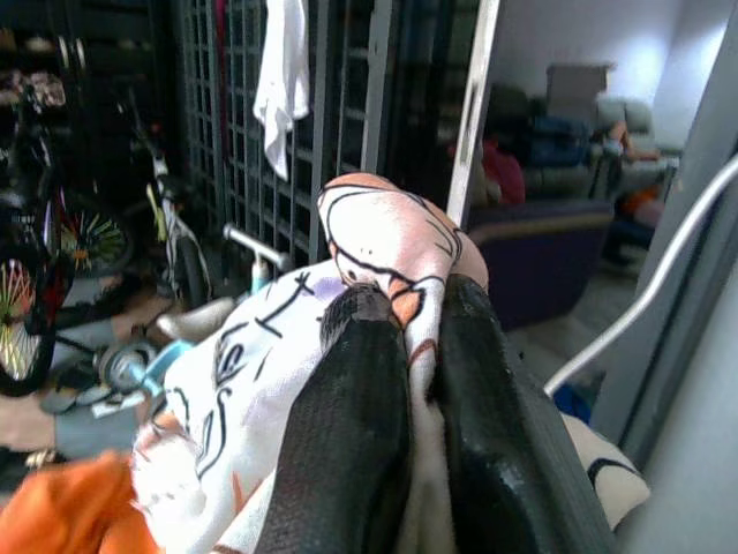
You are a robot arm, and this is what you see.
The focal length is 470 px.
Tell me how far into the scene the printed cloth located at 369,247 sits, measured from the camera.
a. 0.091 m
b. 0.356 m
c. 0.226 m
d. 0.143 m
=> a. 0.091 m
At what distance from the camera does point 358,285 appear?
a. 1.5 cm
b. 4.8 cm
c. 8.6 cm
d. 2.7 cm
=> c. 8.6 cm
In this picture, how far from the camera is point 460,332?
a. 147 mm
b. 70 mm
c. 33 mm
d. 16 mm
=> b. 70 mm
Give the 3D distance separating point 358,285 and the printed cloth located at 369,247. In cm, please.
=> 0.9 cm
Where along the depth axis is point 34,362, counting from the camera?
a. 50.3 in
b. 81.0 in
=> a. 50.3 in
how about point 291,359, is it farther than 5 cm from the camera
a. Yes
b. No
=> a. Yes
